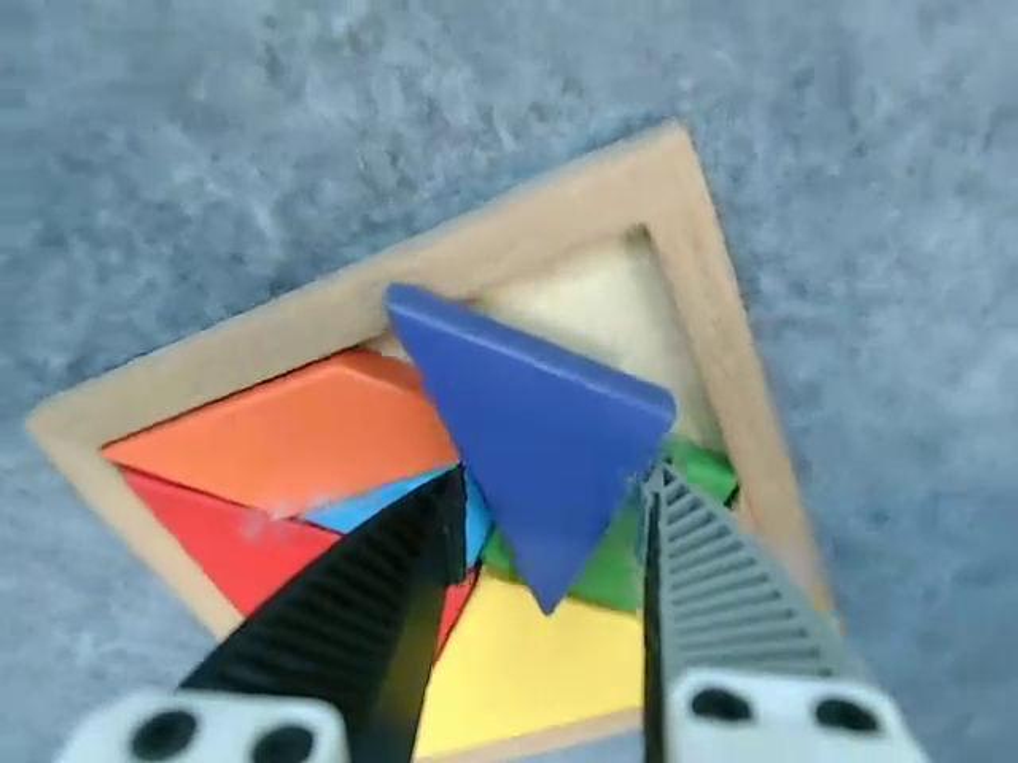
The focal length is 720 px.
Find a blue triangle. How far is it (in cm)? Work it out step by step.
Location: (552, 428)
Opposite edges: (461, 453), (620, 372)
Size in pixels = √((620 - 461)² + (453 - 372)²) = 178 px
Actual size ≈ 2.8 cm
Depth = focal length · actual size / size in pixels = 720 · 2.8 / 178 = 11.3 cm
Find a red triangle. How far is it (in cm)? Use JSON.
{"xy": [248, 552], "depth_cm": 13.7}
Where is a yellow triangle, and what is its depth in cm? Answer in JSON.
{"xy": [517, 671], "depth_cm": 15.3}
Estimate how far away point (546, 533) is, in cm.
12.3
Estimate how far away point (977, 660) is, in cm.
15.9
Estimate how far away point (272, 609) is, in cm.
9.2
